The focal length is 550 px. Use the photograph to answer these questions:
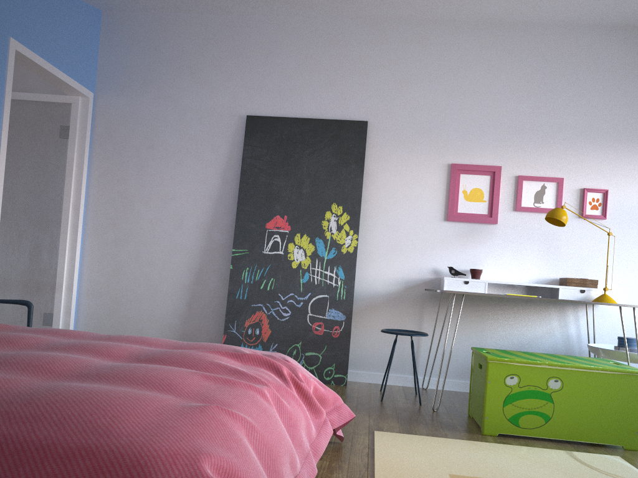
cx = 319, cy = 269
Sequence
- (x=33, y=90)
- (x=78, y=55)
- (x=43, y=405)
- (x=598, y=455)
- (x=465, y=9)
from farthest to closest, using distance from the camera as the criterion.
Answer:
1. (x=33, y=90)
2. (x=78, y=55)
3. (x=465, y=9)
4. (x=598, y=455)
5. (x=43, y=405)

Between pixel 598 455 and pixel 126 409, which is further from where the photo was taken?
pixel 598 455

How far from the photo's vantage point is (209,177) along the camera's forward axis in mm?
4406

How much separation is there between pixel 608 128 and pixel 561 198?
629 millimetres

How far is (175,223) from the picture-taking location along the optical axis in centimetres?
442

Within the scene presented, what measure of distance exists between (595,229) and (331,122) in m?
2.14

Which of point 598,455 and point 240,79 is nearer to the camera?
point 598,455

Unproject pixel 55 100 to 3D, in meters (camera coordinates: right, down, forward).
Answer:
(-2.11, -1.35, 4.41)

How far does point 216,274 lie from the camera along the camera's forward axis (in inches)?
172

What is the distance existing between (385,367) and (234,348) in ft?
7.55

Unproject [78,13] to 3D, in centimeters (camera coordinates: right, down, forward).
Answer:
(-183, -195, 420)

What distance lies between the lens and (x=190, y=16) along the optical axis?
14.6 ft

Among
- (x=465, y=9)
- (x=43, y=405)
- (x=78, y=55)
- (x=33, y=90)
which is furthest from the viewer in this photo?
(x=33, y=90)

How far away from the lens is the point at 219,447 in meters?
1.13

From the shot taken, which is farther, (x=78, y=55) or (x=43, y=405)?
(x=78, y=55)

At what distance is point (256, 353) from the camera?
217cm

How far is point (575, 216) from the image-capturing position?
412 cm

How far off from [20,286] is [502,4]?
13.6ft

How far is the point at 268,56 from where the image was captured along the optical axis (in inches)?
173

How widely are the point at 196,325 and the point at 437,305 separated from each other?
74.4 inches

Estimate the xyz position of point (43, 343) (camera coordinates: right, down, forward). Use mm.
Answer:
(-948, 257, 1902)

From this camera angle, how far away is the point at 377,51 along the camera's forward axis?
4300 mm

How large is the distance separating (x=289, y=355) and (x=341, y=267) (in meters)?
0.76
